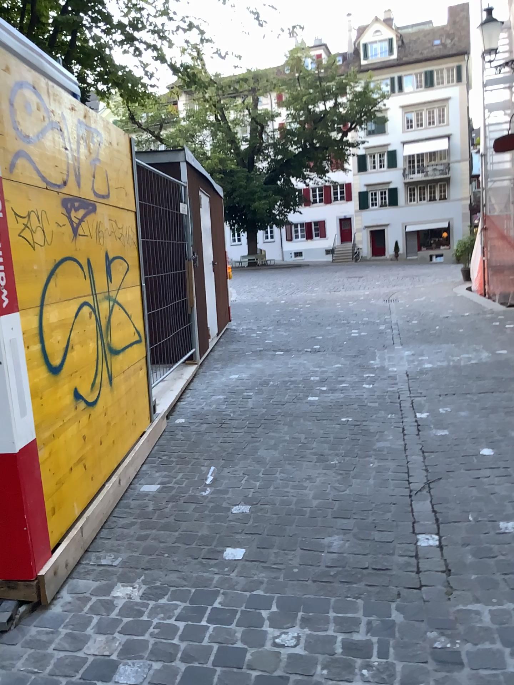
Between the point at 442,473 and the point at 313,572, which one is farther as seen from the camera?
the point at 442,473

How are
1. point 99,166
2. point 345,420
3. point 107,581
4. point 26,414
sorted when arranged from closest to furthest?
point 26,414 < point 107,581 < point 99,166 < point 345,420

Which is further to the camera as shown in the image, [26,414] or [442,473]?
[442,473]

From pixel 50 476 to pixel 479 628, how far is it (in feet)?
5.66

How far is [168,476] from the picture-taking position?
3.42 meters

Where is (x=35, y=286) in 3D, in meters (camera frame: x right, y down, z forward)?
(-0.89, -0.20, 2.29)

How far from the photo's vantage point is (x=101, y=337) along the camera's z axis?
309 centimetres

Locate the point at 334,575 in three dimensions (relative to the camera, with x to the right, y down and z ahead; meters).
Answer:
(0.33, 1.00, 2.35)

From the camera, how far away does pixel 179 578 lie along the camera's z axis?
236 centimetres

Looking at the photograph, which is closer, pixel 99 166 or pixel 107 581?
pixel 107 581

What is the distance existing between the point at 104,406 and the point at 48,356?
75 cm

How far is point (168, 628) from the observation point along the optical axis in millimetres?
1994

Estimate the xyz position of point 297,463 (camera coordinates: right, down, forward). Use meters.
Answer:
(0.25, 0.79, 3.50)

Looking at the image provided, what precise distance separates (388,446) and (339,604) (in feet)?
5.56

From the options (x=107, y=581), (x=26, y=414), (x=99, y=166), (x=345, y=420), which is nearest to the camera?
(x=26, y=414)

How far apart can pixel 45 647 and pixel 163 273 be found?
329 centimetres

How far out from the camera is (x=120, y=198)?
3.52 metres

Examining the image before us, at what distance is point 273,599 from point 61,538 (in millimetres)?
928

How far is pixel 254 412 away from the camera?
14.8 ft

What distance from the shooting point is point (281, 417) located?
4.34 m

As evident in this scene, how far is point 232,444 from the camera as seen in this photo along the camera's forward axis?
12.7 ft

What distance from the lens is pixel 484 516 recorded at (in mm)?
2701

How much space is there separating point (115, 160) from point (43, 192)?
1069 mm
